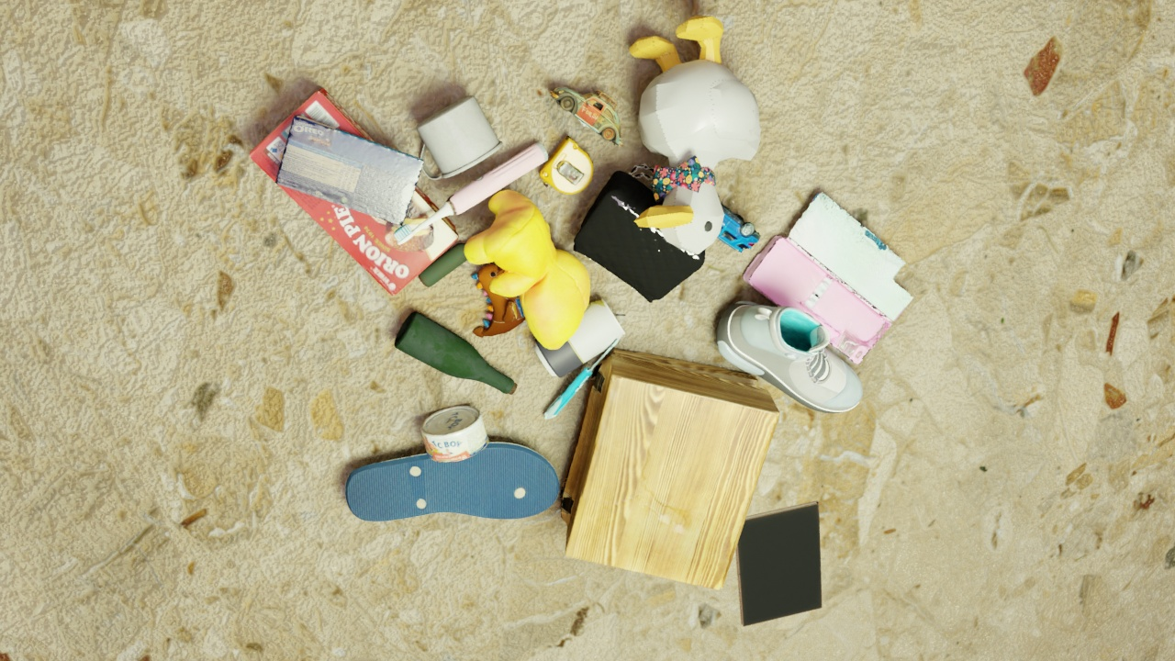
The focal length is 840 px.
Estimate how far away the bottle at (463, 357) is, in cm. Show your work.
Edge pixels: (401, 326), (515, 388)
Actual size across the view ≈ 17.3 cm
Size in the image = √((515 - 401)² + (388 - 326)²) = 130 px
Distance from the camera = focal length × actual size / size in the image = 840 × 17.3 / 130 = 111.8 cm
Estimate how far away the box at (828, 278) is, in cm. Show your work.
Edge pixels: (775, 236), (887, 329)
Actual size across the view ≈ 20.7 cm
Size in the image = √((887 - 775)² + (329 - 236)²) = 146 px
Distance from the camera = focal length × actual size / size in the image = 840 × 20.7 / 146 = 119.1 cm
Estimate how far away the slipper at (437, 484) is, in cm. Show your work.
Edge pixels: (345, 483), (558, 479)
Actual size across the view ≈ 30.0 cm
Size in the image = √((558 - 345)² + (483 - 479)²) = 213 px
Distance from the camera = focal length × actual size / size in the image = 840 × 30.0 / 213 = 118.3 cm
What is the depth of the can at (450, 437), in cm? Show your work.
Edge pixels: (424, 444), (484, 424)
Actual size across the view ≈ 8.6 cm
Size in the image = √((484 - 424)² + (444 - 424)²) = 63 px
Distance from the camera = focal length × actual size / size in the image = 840 × 8.6 / 63 = 114.7 cm
